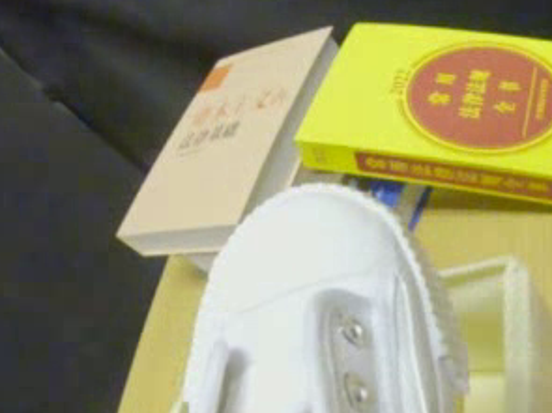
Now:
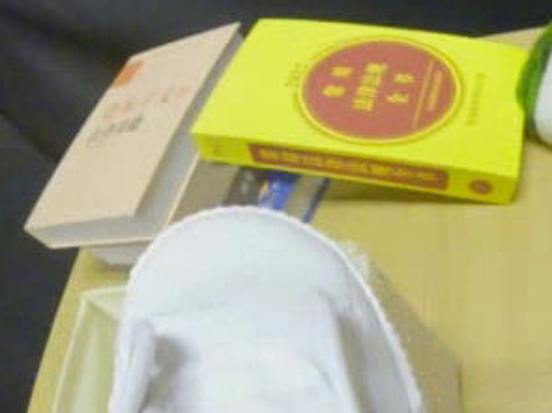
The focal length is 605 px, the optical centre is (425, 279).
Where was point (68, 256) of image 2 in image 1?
[158, 264]
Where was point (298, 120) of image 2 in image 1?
[404, 128]
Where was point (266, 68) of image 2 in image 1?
[367, 74]
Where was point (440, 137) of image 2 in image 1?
[550, 146]
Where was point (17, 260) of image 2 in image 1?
[107, 267]
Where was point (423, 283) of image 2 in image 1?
[537, 294]
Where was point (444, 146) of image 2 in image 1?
out of view
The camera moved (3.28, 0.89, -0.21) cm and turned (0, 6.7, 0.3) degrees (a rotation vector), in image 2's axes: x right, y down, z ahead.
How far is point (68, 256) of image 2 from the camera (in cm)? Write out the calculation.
Match in image 1: (158, 264)
Lens distortion: too large to triangulate
Depth by eye: about 90.5 cm
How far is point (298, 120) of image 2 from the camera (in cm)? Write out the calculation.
Match in image 1: (404, 128)
Lens distortion: too large to triangulate
Depth by eye: about 46.3 cm
